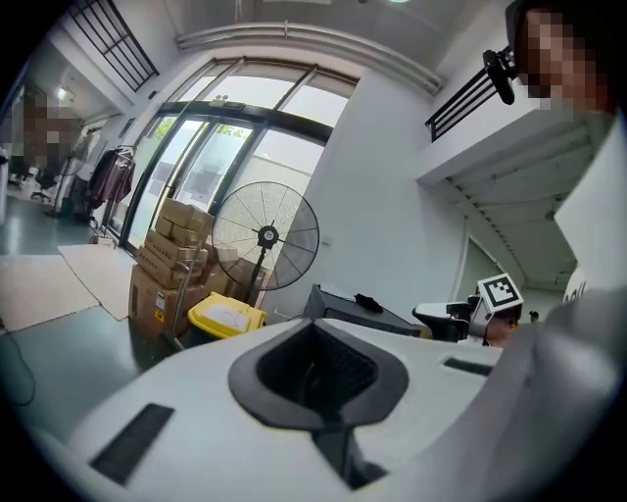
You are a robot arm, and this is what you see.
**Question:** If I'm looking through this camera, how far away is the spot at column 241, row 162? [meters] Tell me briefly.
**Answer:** Around 1.64 m.

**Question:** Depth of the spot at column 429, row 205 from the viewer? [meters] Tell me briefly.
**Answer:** 1.59 m from the camera.

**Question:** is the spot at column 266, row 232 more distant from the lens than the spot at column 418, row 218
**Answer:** no

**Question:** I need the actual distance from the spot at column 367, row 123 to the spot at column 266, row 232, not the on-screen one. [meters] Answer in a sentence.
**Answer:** It's about 1.96 m.

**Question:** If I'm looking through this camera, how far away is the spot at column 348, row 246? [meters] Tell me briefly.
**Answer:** Close to 1.45 m.

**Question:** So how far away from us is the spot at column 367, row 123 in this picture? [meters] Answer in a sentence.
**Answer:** I'd say 1.53 m.

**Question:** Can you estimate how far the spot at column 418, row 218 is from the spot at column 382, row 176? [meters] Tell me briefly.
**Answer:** Estimated: 0.67 m.

